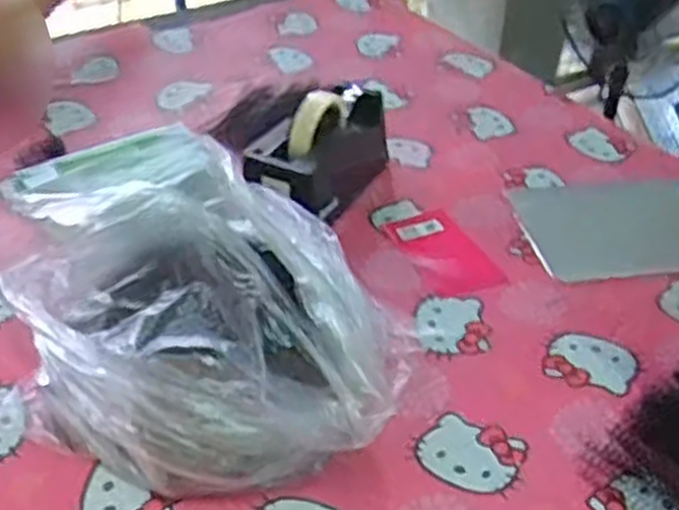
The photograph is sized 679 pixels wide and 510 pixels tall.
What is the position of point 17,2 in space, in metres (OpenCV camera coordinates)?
(-0.408, -0.318, 1.098)

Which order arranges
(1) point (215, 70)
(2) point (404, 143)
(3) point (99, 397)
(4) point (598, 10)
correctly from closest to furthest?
(3) point (99, 397), (2) point (404, 143), (1) point (215, 70), (4) point (598, 10)

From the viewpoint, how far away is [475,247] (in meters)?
0.862

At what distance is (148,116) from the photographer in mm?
1042

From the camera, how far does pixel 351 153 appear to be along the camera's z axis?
2.984ft

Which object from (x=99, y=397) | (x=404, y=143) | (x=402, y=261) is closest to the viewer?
(x=99, y=397)

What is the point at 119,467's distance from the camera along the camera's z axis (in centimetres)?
60.0

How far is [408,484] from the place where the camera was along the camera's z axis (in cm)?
61.3

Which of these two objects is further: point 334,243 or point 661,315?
point 661,315

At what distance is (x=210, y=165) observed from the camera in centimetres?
70.8

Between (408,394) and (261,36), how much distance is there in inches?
29.36

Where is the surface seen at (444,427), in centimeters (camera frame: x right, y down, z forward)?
(8.7, 14.3, 66.0)

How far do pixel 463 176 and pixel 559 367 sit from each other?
31.9 centimetres

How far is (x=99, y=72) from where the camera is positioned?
1.144 m

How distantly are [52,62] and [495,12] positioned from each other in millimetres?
1370

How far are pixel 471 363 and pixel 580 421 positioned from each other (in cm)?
10.9

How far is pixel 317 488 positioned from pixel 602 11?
1.990m

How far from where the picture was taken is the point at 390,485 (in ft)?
2.005

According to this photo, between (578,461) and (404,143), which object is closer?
(578,461)

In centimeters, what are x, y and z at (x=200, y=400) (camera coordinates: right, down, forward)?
(-9.5, 10.1, 56.0)

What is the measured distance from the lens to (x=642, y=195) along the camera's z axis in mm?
1010

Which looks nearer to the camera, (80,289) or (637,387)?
(80,289)

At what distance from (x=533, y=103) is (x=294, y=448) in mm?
720
